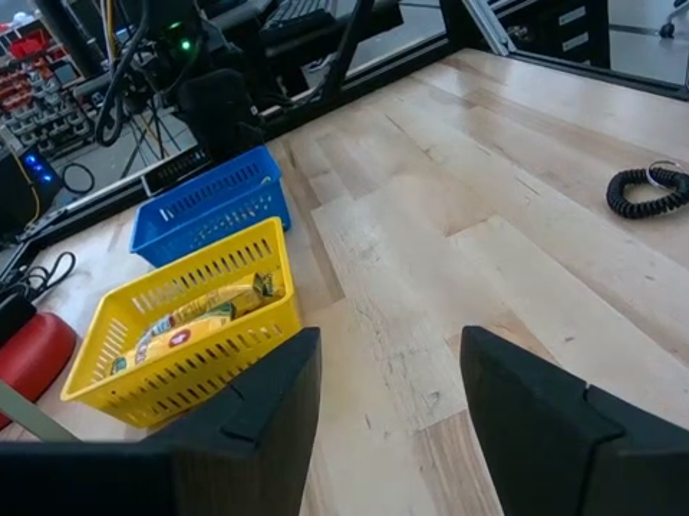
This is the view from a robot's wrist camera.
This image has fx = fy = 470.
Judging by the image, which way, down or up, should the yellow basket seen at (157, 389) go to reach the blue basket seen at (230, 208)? up
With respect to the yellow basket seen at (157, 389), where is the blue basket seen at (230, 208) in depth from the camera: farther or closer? farther
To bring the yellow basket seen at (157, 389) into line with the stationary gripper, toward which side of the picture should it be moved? right
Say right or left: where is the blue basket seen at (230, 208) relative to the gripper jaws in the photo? left
